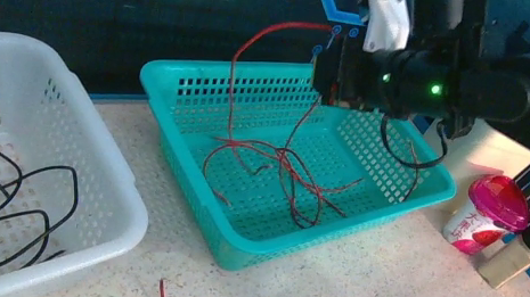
(1) If you measured the pink-lidded cup with a tape, what would you get along its longest side?
Solution: ~5.0 in.
